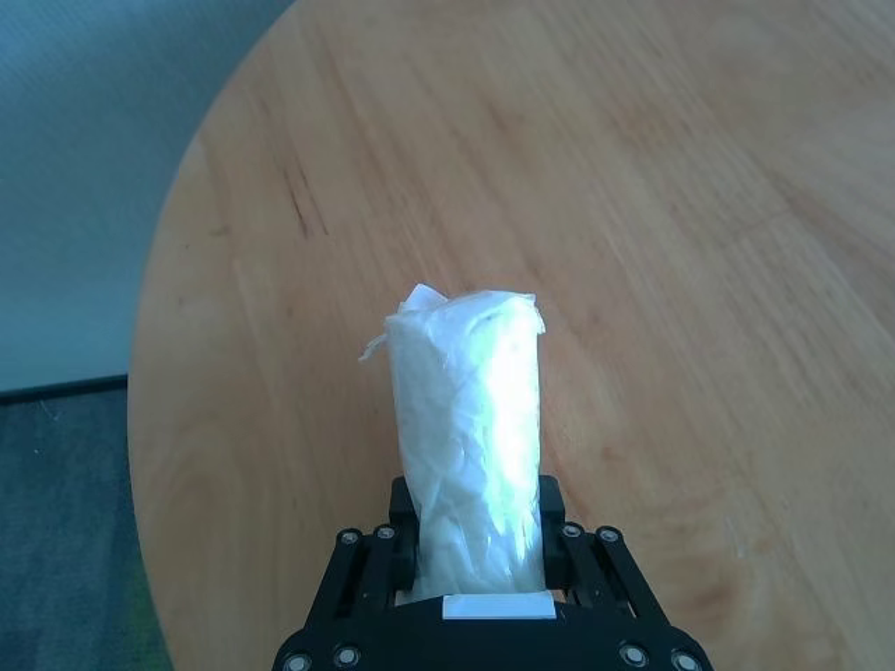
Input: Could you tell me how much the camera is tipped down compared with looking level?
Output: around 67°
